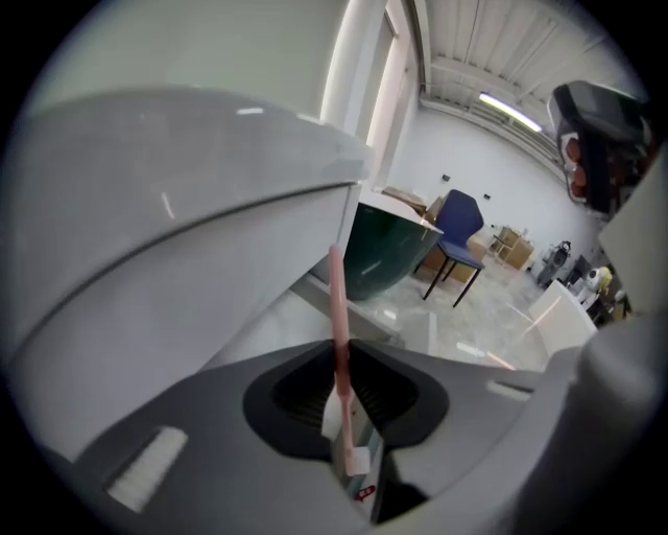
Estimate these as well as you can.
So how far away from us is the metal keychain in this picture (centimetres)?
I can't spot any metal keychain.
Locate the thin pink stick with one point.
(334, 304)
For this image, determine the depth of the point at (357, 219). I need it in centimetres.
Close to 39.9 centimeters.
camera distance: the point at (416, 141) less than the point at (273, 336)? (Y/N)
N
